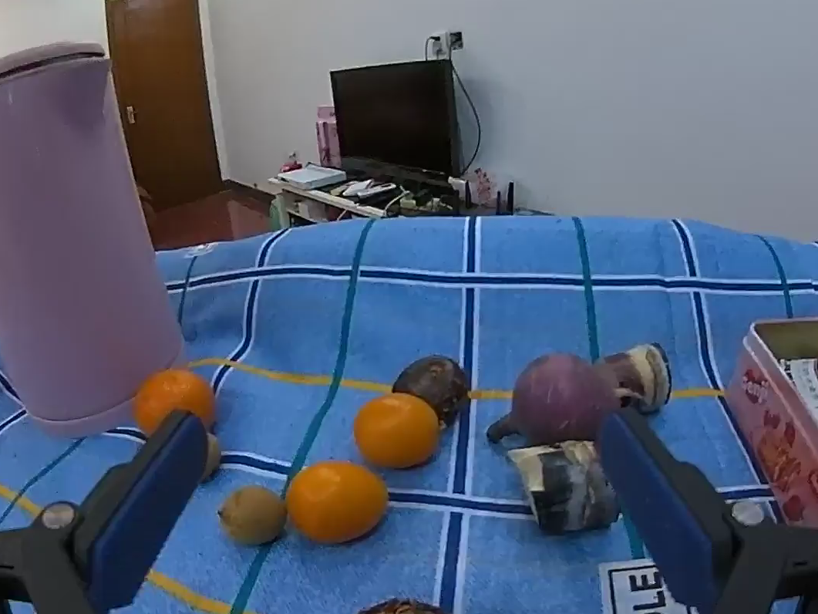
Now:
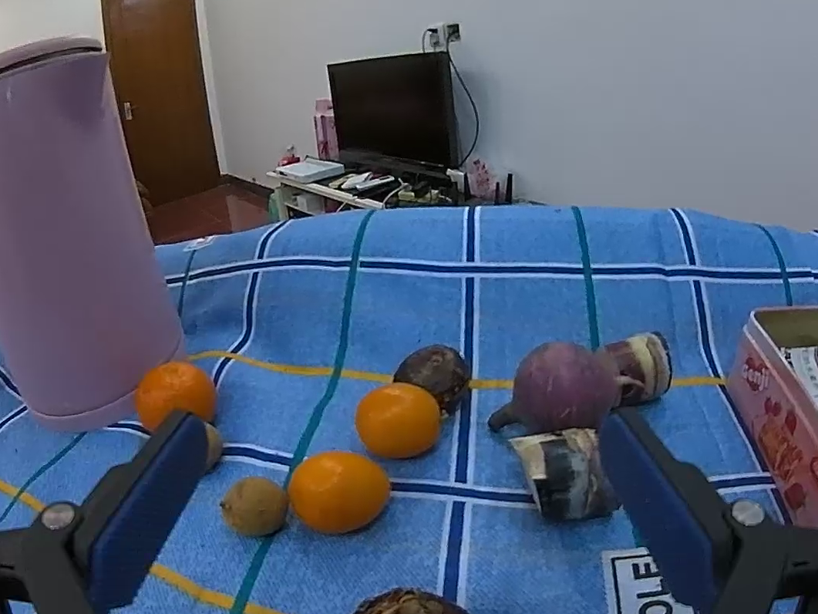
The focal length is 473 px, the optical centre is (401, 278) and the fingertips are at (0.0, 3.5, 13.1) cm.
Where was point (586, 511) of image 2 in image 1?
[584, 523]
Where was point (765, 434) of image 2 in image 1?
[764, 446]
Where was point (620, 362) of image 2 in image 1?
[619, 374]
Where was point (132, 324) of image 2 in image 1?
[132, 330]
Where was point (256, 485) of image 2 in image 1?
[254, 494]
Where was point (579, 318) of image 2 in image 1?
[579, 330]
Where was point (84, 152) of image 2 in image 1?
[85, 157]
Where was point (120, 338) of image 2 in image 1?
[123, 348]
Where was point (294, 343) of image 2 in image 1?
[293, 352]
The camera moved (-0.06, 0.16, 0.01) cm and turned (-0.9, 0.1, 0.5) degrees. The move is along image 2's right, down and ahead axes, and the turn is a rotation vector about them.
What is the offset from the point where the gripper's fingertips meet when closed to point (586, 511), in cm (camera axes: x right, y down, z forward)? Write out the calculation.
Same point in image 1: (584, 523)
Lens distortion: too large to triangulate
Estimated depth ≈ 16.1 cm
Right of the camera ≈ 7.3 cm
Down from the camera ≈ 9.3 cm
From the fingertips = (right, down, depth) - fingertips = (7.3, 9.3, 16.1) - (0.0, 3.5, 13.1) = (7.3, 5.8, 3.0) cm
Would the fingertips close on that exact spot? no
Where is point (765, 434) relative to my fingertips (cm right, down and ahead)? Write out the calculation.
Same point in image 1: (764, 446)
Lens distortion: too large to triangulate
Estimated depth ≈ 17.7 cm
Right of the camera ≈ 18.4 cm
Down from the camera ≈ 7.9 cm
From the fingertips = (right, down, depth) - fingertips = (18.4, 7.9, 17.7) - (0.0, 3.5, 13.1) = (18.4, 4.4, 4.6) cm
Would the fingertips close on that exact spot? no
